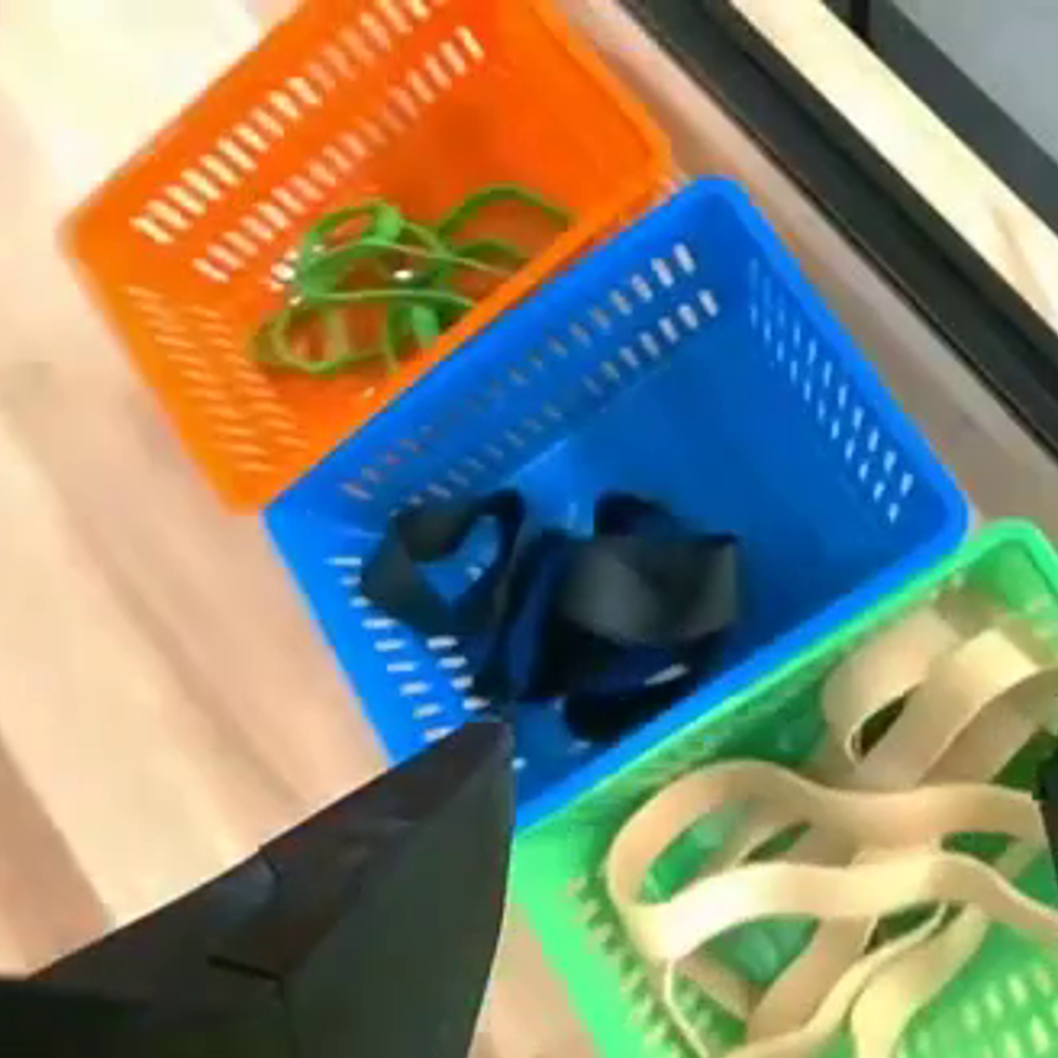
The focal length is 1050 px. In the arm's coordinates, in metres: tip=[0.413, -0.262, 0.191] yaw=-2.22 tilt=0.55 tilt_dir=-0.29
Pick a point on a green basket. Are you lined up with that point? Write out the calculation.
Green basket: pixel (882, 856)
Where the gripper would land: (868, 752)
Gap right in the image ≈ 0.003 m
Gap up in the image ≈ -0.025 m
Image right, in the arm's axes = (cos(yaw), sin(yaw)) = (cos(-2.22), sin(-2.22)) = (-0.605, -0.797)
Image up, in the arm's axes = (-sin(yaw), cos(yaw)) = (0.797, -0.605)
Move = gap right × image right + gap up × image up = 0.003 × (-0.605, -0.797) + (-0.025) × (0.797, -0.605) = (-0.022, 0.013) m
Goal = tip + move = (0.413, -0.262) + (-0.022, 0.013) = (0.391, -0.249) m
Distance to move = √((-0.022)² + 0.013²) = 0.026 m
Lined up (within 0.02 m)? 0.026 ≥ 0.02, so no
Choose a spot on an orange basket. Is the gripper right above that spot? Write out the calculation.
Orange basket: pixel (366, 198)
Where the gripper would land: (868, 752)
Gap right in the image ≈ -0.160 m
Gap up in the image ≈ 0.180 m
Image right, in the arm's axes = (cos(yaw), sin(yaw)) = (cos(-2.22), sin(-2.22)) = (-0.605, -0.797)
Image up, in the arm's axes = (-sin(yaw), cos(yaw)) = (0.797, -0.605)
Move = gap right × image right + gap up × image up = -0.160 × (-0.605, -0.797) + 0.180 × (0.797, -0.605) = (0.240, 0.019) m
Goal = tip + move = (0.413, -0.262) + (0.240, 0.019) = (0.653, -0.243) m
Distance to move = √(0.240² + 0.019²) = 0.241 m
Lined up (within 0.02 m)? 0.241 ≥ 0.02, so no
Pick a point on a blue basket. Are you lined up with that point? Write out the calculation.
Blue basket: pixel (620, 514)
Where the gripper would land: (868, 752)
Gap right in the image ≈ -0.070 m
Gap up in the image ≈ 0.069 m
Image right, in the arm's axes = (cos(yaw), sin(yaw)) = (cos(-2.22), sin(-2.22)) = (-0.605, -0.797)
Image up, in the arm's axes = (-sin(yaw), cos(yaw)) = (0.797, -0.605)
Move = gap right × image right + gap up × image up = -0.070 × (-0.605, -0.797) + 0.069 × (0.797, -0.605) = (0.097, 0.014) m
Goal = tip + move = (0.413, -0.262) + (0.097, 0.014) = (0.510, -0.248) m
Distance to move = √(0.097² + 0.014²) = 0.098 m
Lined up (within 0.02 m)? 0.098 ≥ 0.02, so no
